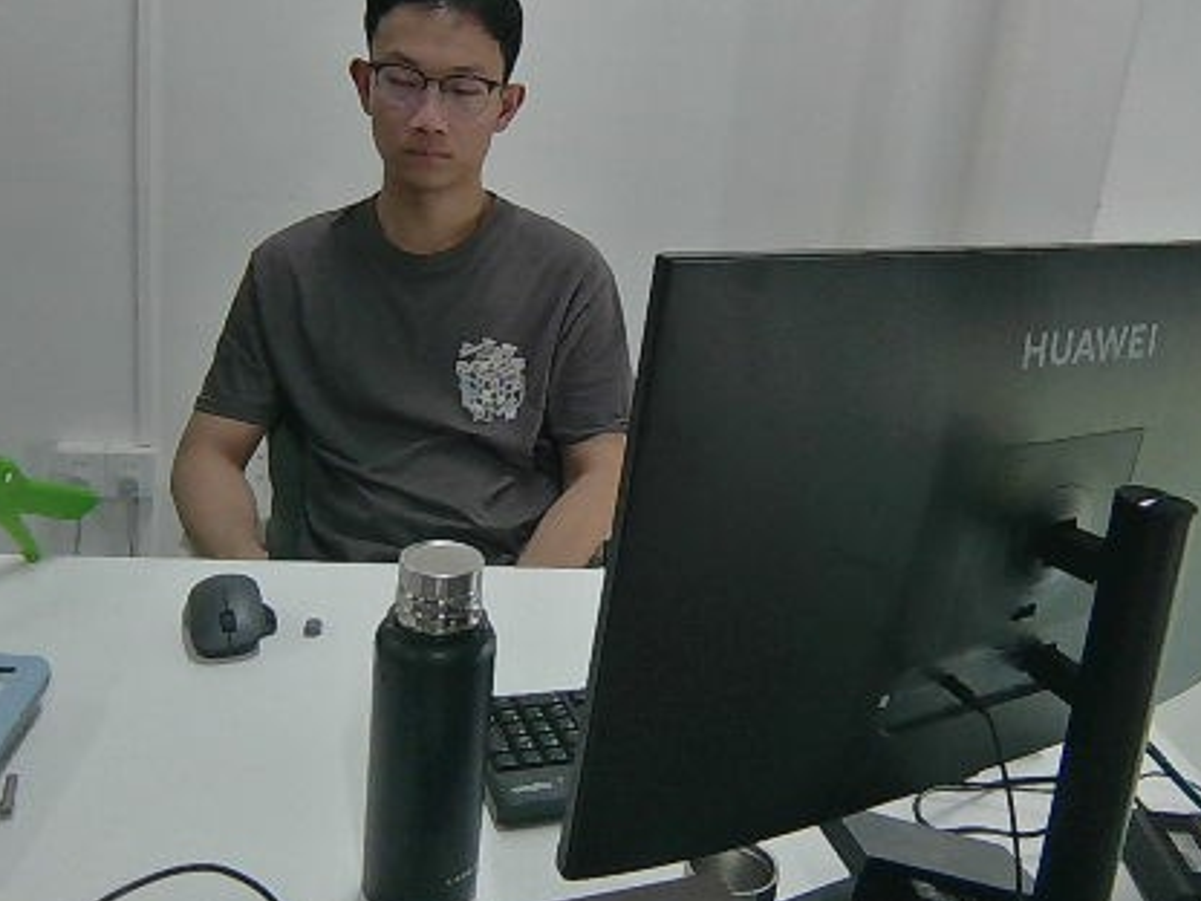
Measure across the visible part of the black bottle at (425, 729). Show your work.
Real span ≈ 6.5 cm
Edges: (370, 725), (483, 735)
Span in the image = √((483 - 370)² + (735 - 725)²) = 113 px
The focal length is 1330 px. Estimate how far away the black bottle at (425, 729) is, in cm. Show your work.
Depth = focal length · real span / span in the image = 1330 · 6.5 / 113 = 76.5 cm
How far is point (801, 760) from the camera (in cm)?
69.1
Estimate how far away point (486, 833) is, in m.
0.890
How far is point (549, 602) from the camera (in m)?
1.211
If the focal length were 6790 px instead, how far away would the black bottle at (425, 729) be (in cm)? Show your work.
Depth = focal length · real span / span in the image = 6790 · 6.5 / 113 = 390.6 cm
